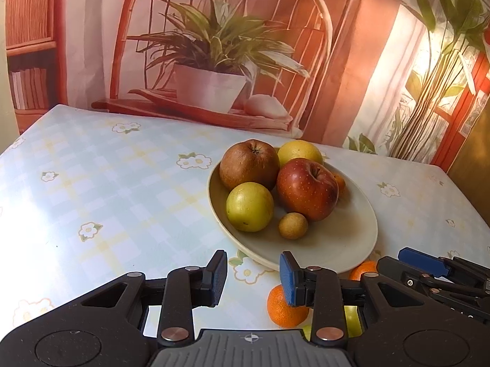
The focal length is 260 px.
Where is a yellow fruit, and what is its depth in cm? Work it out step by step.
Pixel: (250, 205)
Edge pixels: (249, 182), (249, 231)
Apparent span = 231 - 182 = 49 px
True span ≈ 4.6 cm
Distance = focal length * true span / apparent span = 260 * 4.6 / 49 = 24.4 cm
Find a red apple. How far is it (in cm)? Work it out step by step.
Pixel: (307, 187)
Edge pixels: (277, 176), (336, 201)
Apparent span = sqrt((336 - 277)^2 + (201 - 176)^2) = 64 px
True span ≈ 6.5 cm
Distance = focal length * true span / apparent span = 260 * 6.5 / 64 = 26.4 cm
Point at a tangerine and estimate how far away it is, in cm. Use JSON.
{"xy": [285, 315], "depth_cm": 17.9}
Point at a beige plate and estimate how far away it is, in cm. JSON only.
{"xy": [338, 242], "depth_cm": 27.2}
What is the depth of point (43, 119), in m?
0.342
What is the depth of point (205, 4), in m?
0.360
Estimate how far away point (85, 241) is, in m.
0.209
